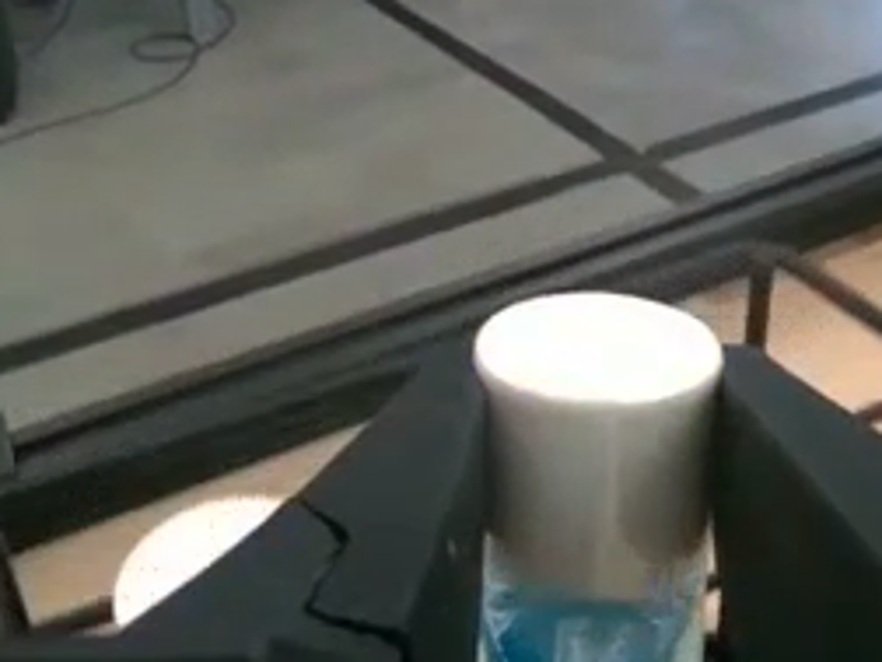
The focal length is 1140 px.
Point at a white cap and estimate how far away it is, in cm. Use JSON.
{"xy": [596, 362], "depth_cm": 9.9}
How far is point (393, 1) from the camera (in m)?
3.276
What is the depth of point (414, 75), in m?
2.794
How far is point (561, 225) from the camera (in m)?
2.127
